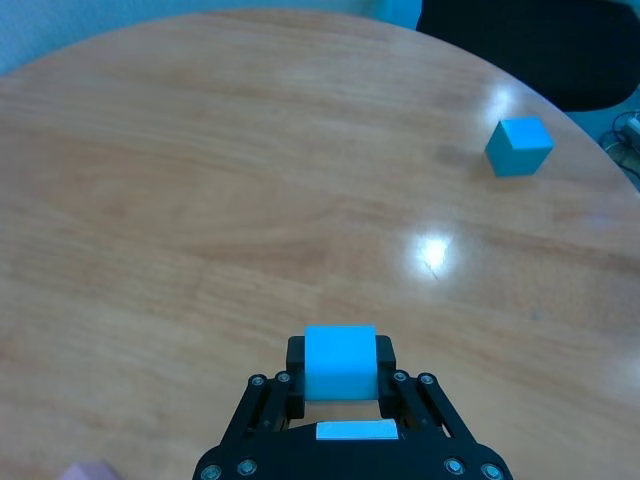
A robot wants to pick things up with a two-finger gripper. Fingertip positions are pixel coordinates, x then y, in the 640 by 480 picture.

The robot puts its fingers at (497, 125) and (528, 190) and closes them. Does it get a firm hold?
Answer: Yes

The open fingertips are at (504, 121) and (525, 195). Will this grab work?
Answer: Yes

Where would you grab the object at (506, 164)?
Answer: [[488, 132], [508, 183]]

